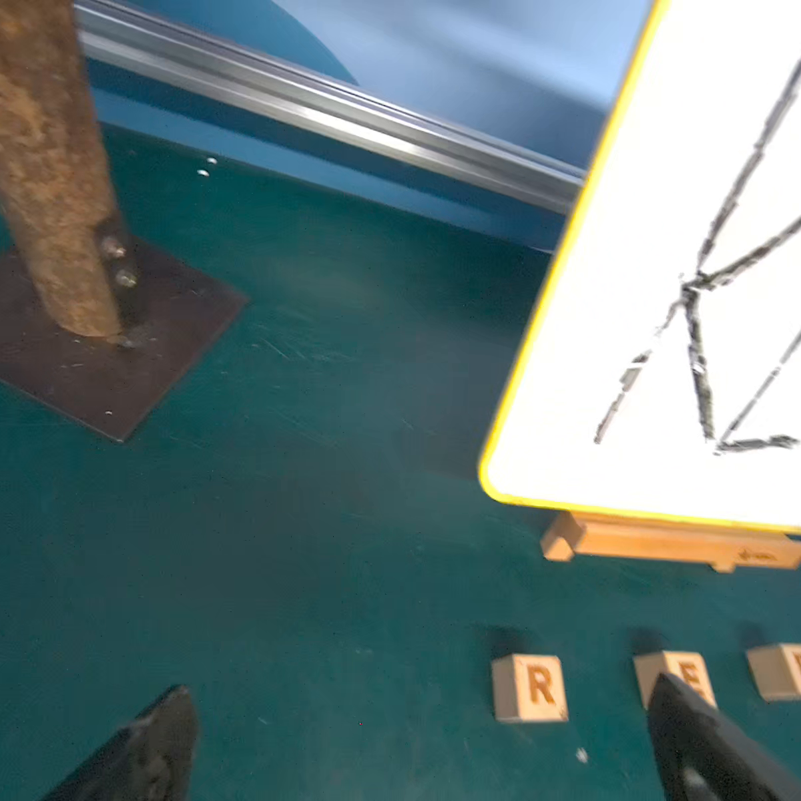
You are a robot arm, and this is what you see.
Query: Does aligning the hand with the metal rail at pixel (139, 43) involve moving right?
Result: no
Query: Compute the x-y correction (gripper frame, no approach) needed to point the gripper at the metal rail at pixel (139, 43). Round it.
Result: 0.21 metres left, 0.18 metres up
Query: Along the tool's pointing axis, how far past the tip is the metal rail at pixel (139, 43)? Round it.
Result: 0.35 metres
